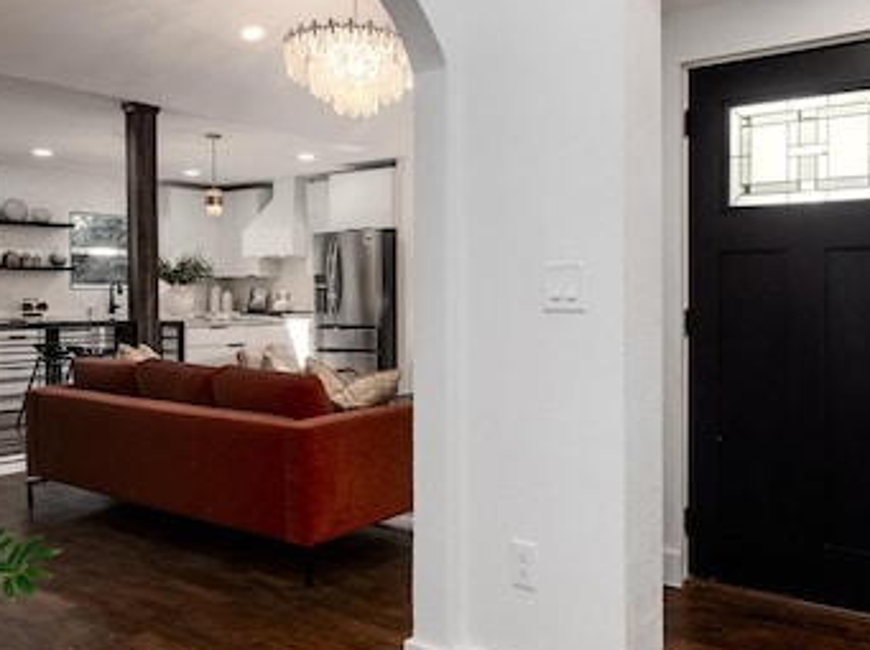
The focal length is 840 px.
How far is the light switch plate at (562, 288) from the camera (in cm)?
228.5
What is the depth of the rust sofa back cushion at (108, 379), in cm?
449.6
